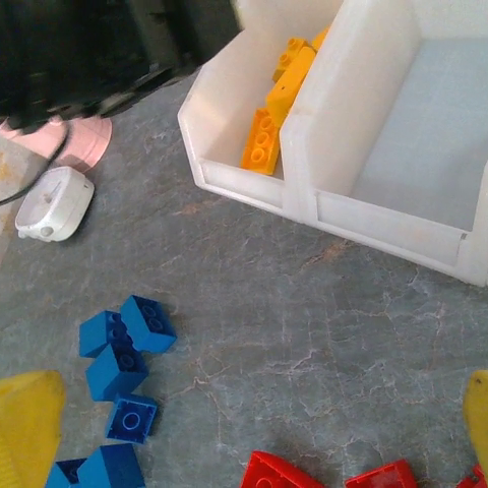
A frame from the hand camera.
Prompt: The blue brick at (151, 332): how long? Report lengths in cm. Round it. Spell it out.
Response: five centimetres

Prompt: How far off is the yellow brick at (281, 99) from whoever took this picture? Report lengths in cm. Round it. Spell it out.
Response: thirty-two centimetres

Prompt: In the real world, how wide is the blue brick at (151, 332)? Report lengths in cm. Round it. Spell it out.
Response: four centimetres

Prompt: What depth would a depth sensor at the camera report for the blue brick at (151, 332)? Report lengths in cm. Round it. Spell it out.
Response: thirty-two centimetres

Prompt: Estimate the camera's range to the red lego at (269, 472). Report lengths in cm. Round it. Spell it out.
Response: twenty-four centimetres

